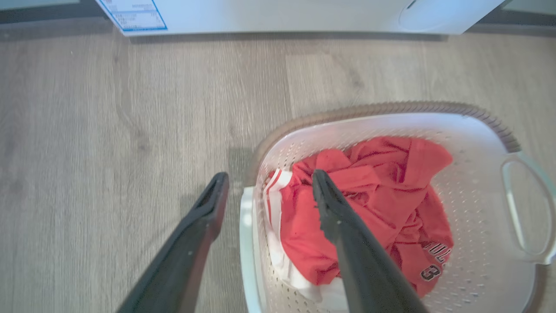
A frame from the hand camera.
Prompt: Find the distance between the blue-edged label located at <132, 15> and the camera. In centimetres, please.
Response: 28.5 cm

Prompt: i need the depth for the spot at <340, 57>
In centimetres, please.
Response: 39.2 cm

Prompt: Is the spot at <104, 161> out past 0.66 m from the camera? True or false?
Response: false

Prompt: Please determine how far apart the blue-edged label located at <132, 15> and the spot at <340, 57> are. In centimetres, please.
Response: 33.5 cm

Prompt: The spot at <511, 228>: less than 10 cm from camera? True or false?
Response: false

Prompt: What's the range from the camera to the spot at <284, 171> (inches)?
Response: 11.4 in

